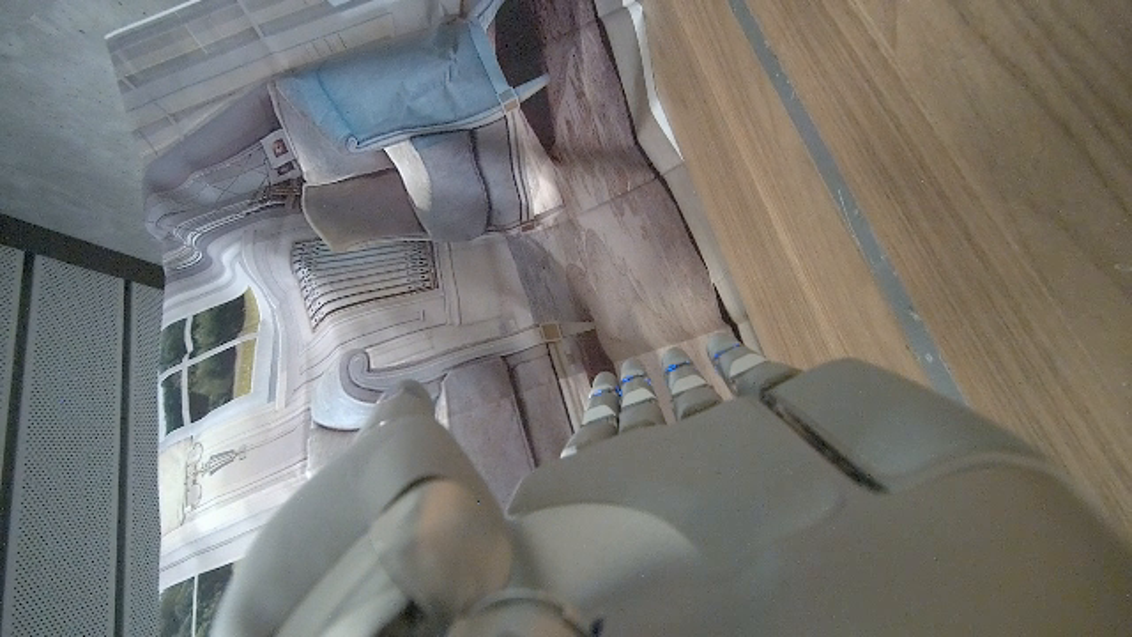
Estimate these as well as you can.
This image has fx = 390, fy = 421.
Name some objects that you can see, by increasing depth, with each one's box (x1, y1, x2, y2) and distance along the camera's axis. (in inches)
printed room poster: [108, 0, 723, 637]; 21.8 in
gray perforated panel: [122, 285, 163, 635]; 41.8 in

